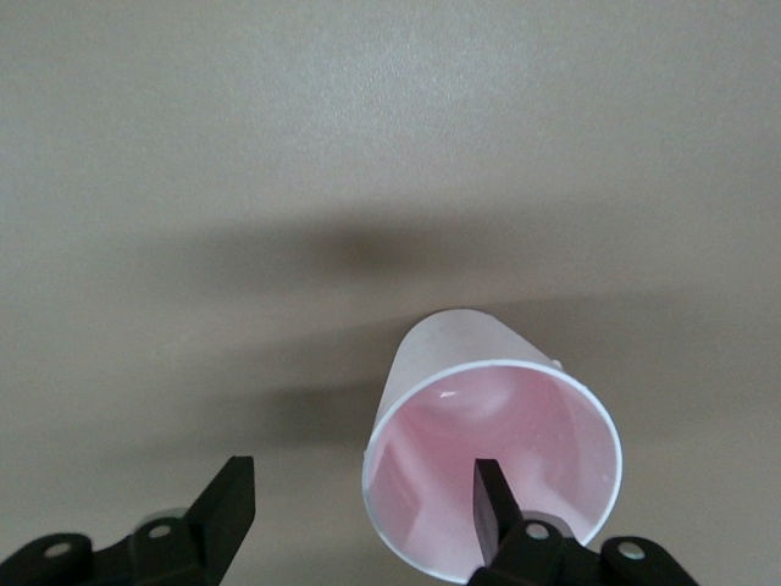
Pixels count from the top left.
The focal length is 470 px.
Operator: In order to align with the pale pink plastic cup, should the arm translate left or right? Reply in plain English.
Robot: Looks like right.
Operator: According to the camera on the gripper, do we move up or down to point at the pale pink plastic cup? Reply in plain English.
Robot: Camera frame says up.
Operator: Advance the TCP 0.03 meters along its approach direction: would it remain short of the pale pink plastic cup? Answer yes or no.
Robot: yes
